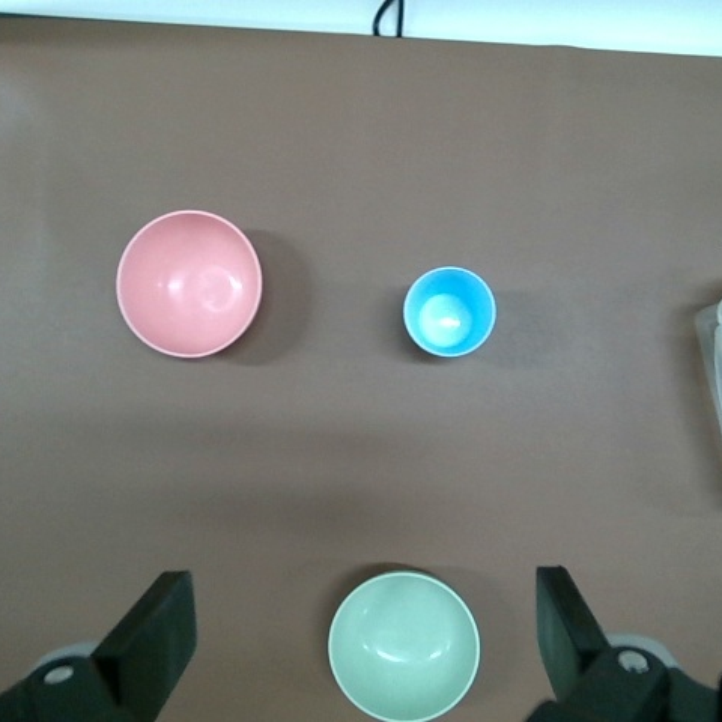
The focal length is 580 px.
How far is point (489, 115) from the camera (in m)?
0.575
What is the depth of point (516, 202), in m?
0.571
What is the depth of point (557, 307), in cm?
56.7
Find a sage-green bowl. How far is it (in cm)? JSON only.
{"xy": [402, 649], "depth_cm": 55.6}
